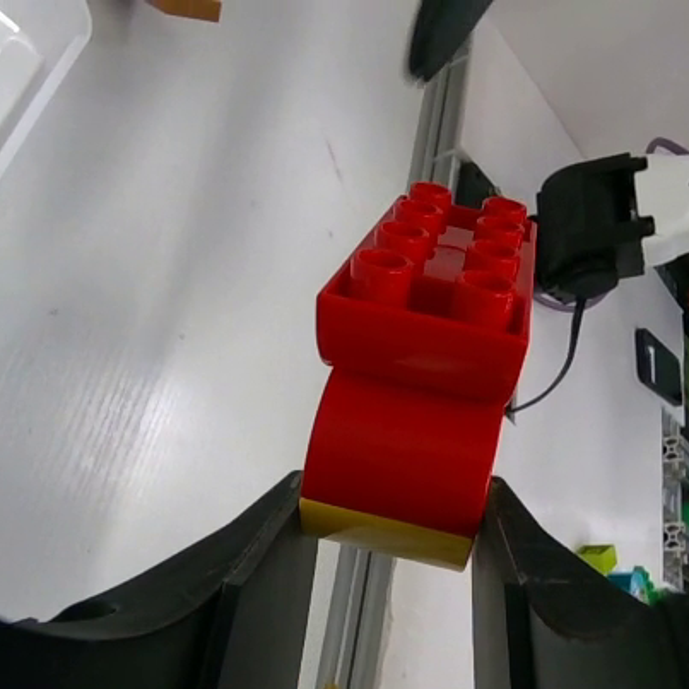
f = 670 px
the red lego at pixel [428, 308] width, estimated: 3 cm
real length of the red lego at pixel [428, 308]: 7 cm
